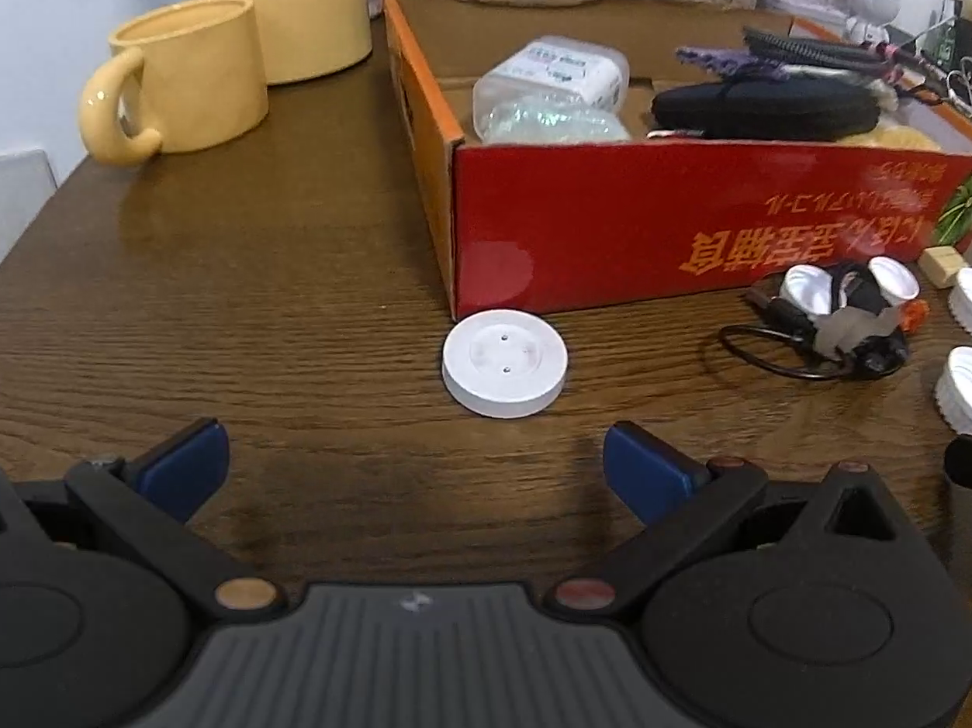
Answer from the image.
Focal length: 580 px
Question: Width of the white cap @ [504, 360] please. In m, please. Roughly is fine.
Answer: It measures about 0.04 m.

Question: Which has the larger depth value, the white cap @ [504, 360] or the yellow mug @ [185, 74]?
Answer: That's the yellow mug.

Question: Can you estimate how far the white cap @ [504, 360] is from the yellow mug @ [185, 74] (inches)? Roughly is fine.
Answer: About 10 in, straight-line.

